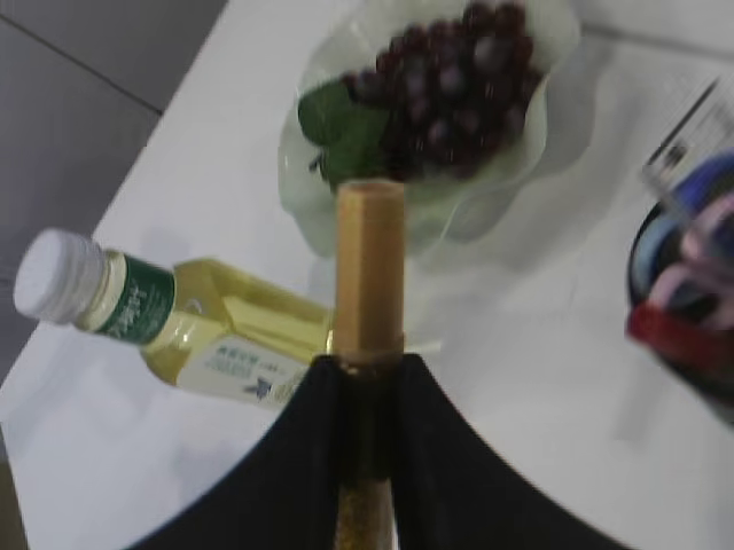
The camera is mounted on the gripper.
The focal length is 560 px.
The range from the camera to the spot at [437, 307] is 35.9 cm.
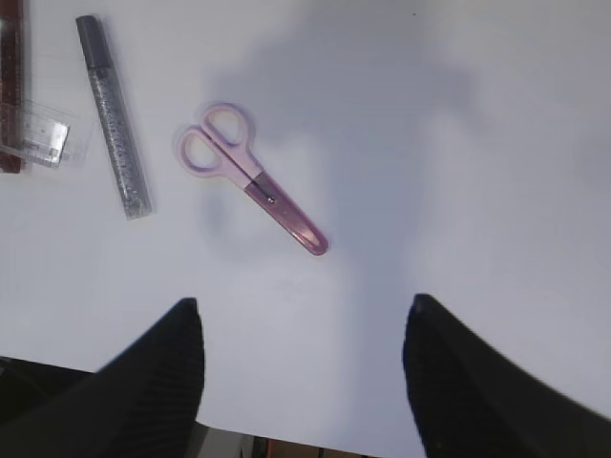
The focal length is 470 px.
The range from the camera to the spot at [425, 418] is 10.5 cm.
